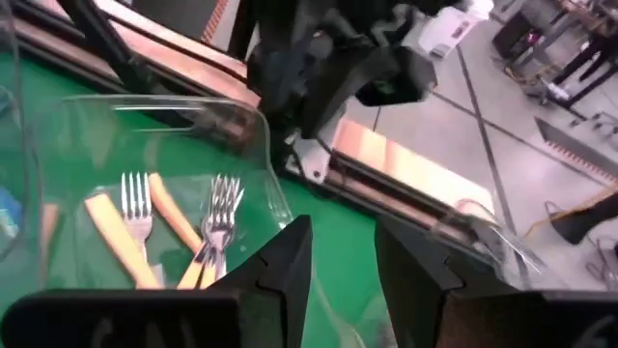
<question>distance from camera to pixel (x=150, y=30)? A rough figure will do. Tell me briefly.</question>
<answer>The distance between the lens and pixel (x=150, y=30) is 428 millimeters.</answer>
<question>distance from camera to pixel (x=568, y=219)? A rough figure will do. Tell me briefly.</question>
<answer>The distance between the lens and pixel (x=568, y=219) is 2418 millimeters.</answer>
<question>distance from camera to pixel (x=525, y=121)? A rough figure will do. Tell me briefly.</question>
<answer>The distance between the lens and pixel (x=525, y=121) is 3436 millimeters.</answer>
<question>distance from camera to pixel (x=51, y=231)? A rough figure will do. Tell me briefly.</question>
<answer>The distance between the lens and pixel (x=51, y=231) is 259 millimeters.</answer>
<question>distance from camera to pixel (x=452, y=315)? A rough figure will do. Tell me briefly.</question>
<answer>The distance between the lens and pixel (x=452, y=315) is 62 millimeters.</answer>
<question>distance from camera to pixel (x=559, y=167)? A rough figure will do. Tell me briefly.</question>
<answer>The distance between the lens and pixel (x=559, y=167) is 3086 millimeters.</answer>
